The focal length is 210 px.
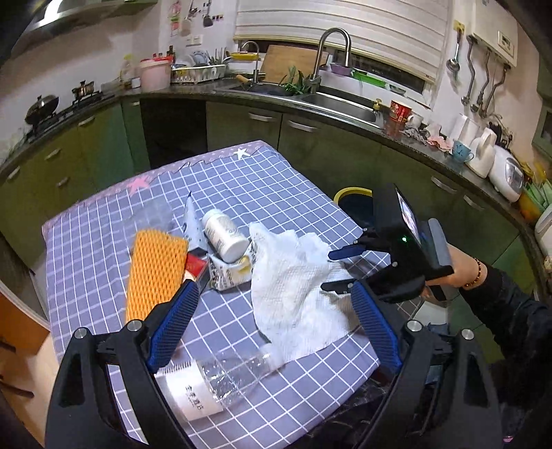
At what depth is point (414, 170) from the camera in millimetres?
664

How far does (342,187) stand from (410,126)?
0.45 metres

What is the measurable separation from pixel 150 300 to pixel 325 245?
283 millimetres

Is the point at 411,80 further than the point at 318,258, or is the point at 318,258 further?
the point at 411,80

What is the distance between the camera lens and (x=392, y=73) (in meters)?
0.90

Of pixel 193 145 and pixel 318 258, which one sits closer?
pixel 318 258

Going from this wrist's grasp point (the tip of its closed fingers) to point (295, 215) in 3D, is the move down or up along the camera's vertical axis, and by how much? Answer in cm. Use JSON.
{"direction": "up", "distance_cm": 5.5}

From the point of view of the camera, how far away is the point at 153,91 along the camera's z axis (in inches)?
37.04

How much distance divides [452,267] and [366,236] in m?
0.15

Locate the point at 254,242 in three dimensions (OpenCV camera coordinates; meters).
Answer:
(-0.029, 0.024, 0.305)

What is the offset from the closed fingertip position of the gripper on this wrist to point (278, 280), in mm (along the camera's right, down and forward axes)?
(6, 39, 148)

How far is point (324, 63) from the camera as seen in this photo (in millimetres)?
973

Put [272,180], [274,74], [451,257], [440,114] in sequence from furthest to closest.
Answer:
[274,74] → [440,114] → [272,180] → [451,257]

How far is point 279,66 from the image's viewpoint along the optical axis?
3.426 feet

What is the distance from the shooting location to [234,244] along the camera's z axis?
284 millimetres

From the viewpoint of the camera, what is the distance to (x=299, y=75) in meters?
0.94

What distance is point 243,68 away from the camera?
1.16 meters

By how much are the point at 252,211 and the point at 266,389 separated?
0.30 m

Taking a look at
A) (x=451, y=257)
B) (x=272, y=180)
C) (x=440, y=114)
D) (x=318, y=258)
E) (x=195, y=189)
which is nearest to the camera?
(x=451, y=257)

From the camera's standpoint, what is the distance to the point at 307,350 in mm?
232

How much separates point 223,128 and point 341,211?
76.5cm

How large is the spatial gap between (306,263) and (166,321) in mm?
249

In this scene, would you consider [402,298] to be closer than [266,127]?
Yes

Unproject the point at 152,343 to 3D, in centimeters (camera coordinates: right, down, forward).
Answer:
(-4.8, 4.7, 6.4)

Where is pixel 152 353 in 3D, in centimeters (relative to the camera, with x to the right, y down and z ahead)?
(-4.7, 4.9, 6.1)

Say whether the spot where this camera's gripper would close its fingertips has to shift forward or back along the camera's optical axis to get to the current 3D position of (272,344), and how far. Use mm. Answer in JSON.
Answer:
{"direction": "forward", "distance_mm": 100}

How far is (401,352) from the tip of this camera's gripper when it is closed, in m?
0.09
